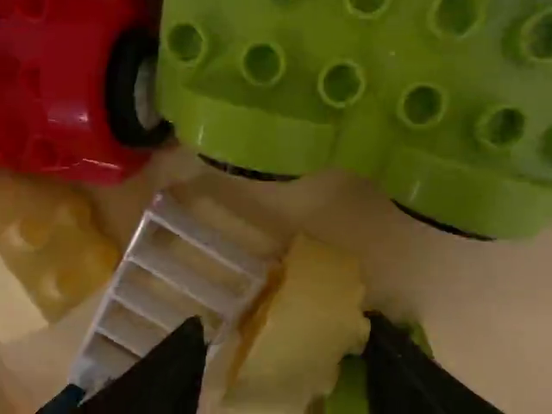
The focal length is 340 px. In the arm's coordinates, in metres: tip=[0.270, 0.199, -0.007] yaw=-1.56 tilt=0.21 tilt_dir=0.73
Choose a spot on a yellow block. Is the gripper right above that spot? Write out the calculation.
Yellow block: pixel (306, 315)
Spot straight below the gripper: (285, 332)
Error right in the picture ≈ 0.006 m
Error up in the picture ≈ 0.011 m
Picture right, in the arm's axes = (cos(yaw), sin(yaw)) = (cos(-1.56), sin(-1.56)) = (0.011, -1.000)
Picture up, in the arm's axes = (-sin(yaw), cos(yaw)) = (1.000, 0.011)
Move = error right × picture right + error up × picture up = 0.006 × (0.011, -1.000) + 0.011 × (1.000, 0.011) = (0.011, -0.006) m
Goal = tip + move = (0.270, 0.199) + (0.011, -0.006) = (0.281, 0.193) m
Distance to move = √(0.011² + (-0.006)²) = 0.013 m
Lined up (within 0.02 m)? 0.013 < 0.02, so yes
